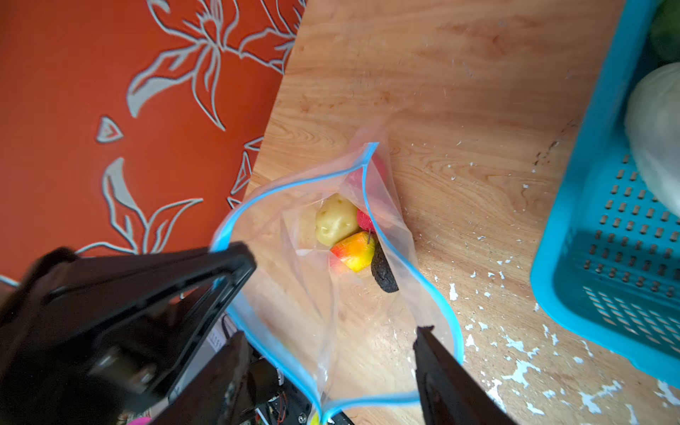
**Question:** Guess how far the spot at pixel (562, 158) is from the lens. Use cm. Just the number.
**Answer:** 27.1

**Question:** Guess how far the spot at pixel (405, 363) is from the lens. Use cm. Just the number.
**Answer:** 32.9

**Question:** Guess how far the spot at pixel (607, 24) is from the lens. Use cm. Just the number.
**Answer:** 26.7

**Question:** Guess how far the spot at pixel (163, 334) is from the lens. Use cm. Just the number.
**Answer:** 12.9

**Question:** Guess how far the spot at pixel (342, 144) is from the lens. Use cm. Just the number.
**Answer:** 44.9

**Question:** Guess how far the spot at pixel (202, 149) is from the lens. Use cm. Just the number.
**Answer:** 53.7

